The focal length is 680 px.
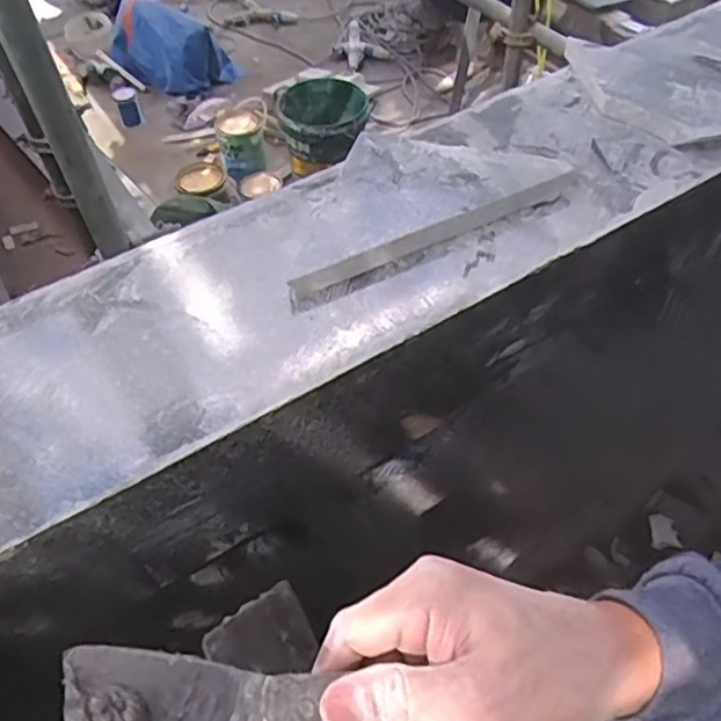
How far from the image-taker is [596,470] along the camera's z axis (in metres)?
1.38

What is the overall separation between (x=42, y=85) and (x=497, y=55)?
1742 millimetres

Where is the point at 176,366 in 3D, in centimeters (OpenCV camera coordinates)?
(-12.7, 0.4, 46.8)

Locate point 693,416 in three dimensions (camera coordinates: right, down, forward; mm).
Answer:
(614, 104, 1248)

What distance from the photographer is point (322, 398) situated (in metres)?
0.46

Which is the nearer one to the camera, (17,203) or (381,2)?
(17,203)

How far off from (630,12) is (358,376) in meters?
2.30

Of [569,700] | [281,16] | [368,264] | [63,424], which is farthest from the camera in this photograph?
[281,16]

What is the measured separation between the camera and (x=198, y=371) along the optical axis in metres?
0.47

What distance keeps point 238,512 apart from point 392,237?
236 mm

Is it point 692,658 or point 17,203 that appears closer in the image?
point 692,658

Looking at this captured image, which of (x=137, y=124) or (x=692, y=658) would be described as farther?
(x=137, y=124)

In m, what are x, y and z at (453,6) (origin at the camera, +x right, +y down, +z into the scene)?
(0.284, -1.077, 2.060)

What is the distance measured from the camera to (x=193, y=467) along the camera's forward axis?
17.05 inches

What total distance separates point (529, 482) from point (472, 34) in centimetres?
129.2

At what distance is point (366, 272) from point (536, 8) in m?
1.45

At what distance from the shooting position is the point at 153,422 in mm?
439

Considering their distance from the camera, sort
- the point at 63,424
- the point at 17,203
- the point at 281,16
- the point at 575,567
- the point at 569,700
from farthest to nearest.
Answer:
1. the point at 281,16
2. the point at 17,203
3. the point at 575,567
4. the point at 63,424
5. the point at 569,700

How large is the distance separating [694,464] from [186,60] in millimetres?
2063

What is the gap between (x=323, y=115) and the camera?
2.06 metres

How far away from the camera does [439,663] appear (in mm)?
261

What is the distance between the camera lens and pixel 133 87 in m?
2.42

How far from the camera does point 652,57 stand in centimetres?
64.9
